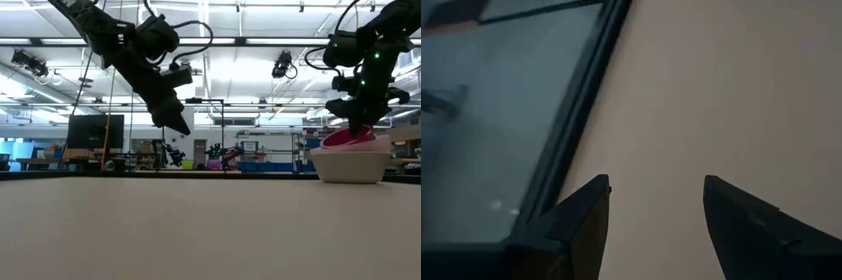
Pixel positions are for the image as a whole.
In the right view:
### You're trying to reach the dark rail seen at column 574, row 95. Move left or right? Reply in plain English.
To grasp the dark rail seen at column 574, row 95, the jaws have to slide left.

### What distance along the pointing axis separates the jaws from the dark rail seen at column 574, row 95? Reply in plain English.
Only counting the approach direction, the dark rail seen at column 574, row 95 is forward of the fingertip plane by 205 millimeters.

